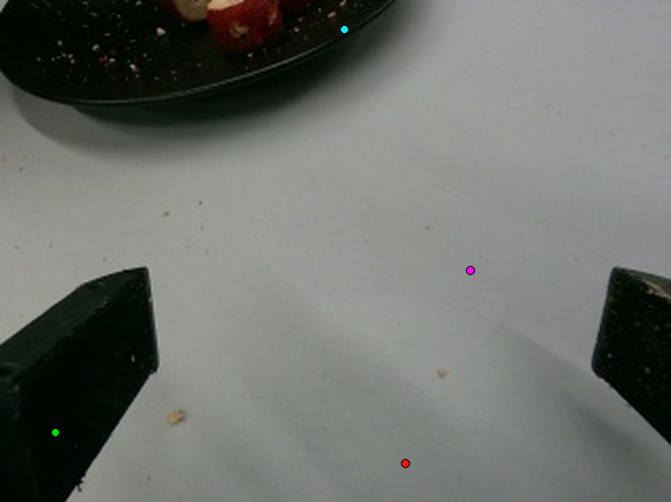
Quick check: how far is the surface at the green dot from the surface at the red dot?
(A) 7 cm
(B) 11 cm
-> A
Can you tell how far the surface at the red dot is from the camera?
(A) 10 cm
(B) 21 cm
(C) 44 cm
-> A
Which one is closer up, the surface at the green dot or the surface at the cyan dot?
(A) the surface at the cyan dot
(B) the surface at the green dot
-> B
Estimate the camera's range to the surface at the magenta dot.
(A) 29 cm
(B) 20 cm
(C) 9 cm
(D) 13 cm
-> D
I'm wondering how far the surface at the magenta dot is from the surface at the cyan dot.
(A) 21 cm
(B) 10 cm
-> B
